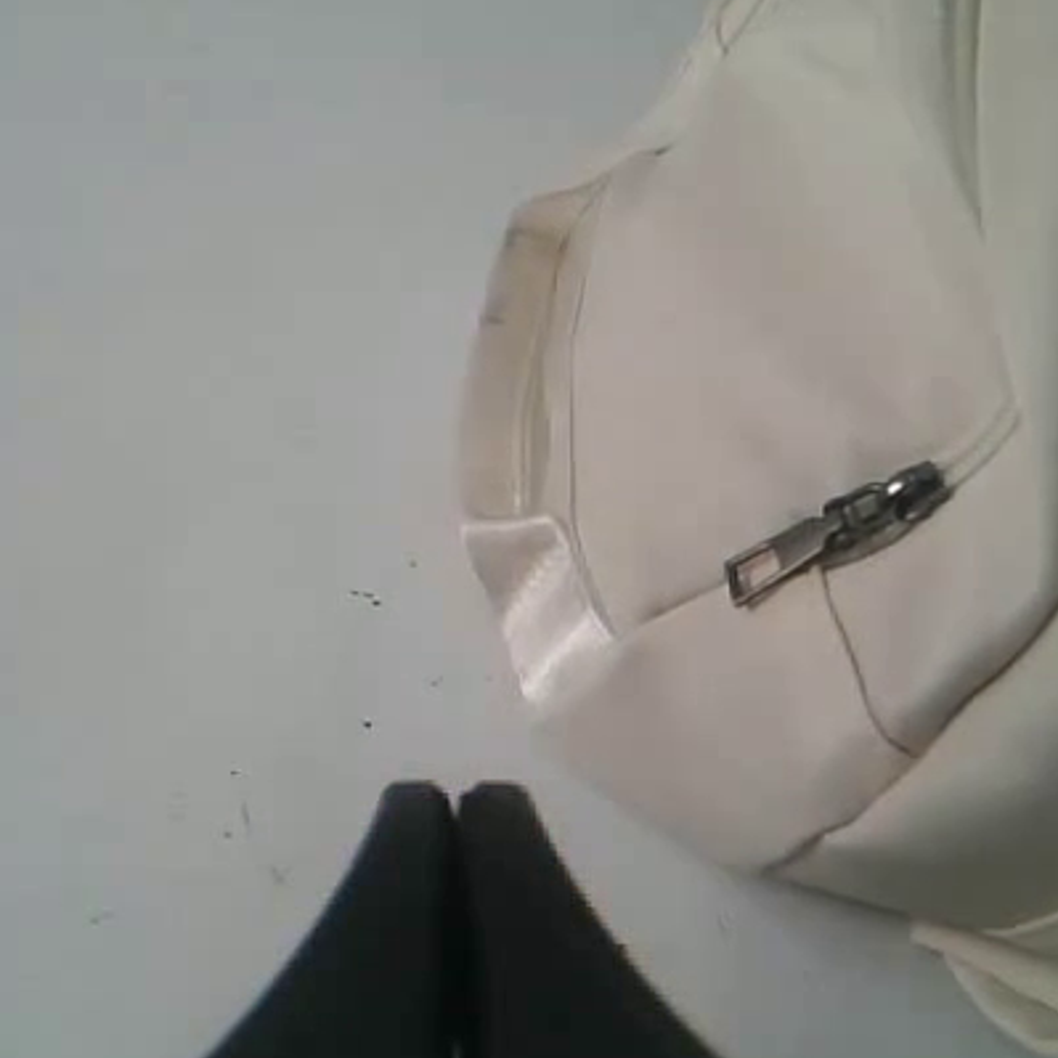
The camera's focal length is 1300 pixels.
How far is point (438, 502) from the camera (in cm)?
34.8
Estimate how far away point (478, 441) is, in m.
0.321
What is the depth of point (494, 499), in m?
0.301
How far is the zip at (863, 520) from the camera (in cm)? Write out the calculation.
Physical size ≈ 4.4 cm
Edges: (727, 580), (948, 484)
Size in pixels = √((948 − 727)² + (580 − 484)²) = 241 px
Depth = focal length × physical size ÷ size in pixels = 1300 × 4.4 ÷ 241 = 23.7 cm
